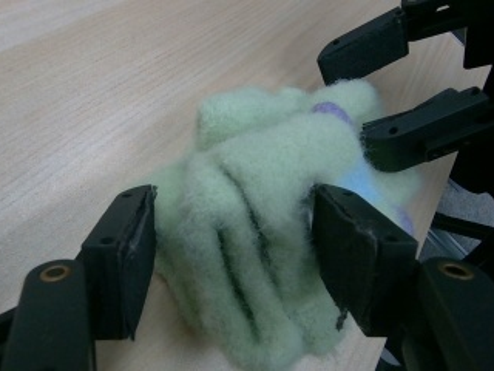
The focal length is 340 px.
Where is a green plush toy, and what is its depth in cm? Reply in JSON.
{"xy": [277, 146], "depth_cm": 9.2}
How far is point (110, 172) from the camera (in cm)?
12.2
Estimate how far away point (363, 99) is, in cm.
13.5
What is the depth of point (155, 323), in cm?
10.9
